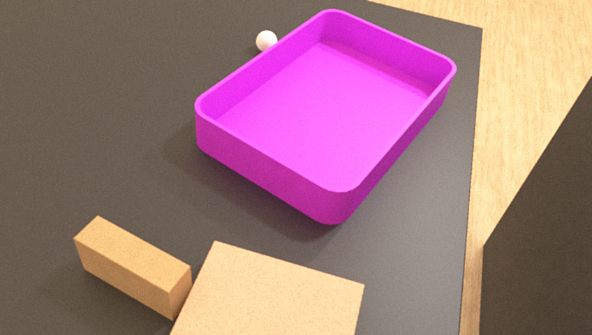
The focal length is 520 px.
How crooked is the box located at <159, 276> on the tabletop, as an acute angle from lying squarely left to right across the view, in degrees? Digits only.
28
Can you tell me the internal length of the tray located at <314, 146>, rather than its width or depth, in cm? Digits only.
39
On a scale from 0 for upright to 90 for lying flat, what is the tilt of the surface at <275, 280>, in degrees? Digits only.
90
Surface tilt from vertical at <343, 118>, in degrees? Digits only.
90
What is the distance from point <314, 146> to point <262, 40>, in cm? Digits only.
27
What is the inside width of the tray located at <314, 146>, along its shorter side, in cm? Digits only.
27
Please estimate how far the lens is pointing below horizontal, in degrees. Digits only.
47
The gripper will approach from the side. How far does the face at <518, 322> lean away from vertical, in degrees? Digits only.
0
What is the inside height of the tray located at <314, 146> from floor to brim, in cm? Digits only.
6
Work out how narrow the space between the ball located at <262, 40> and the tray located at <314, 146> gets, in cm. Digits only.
4
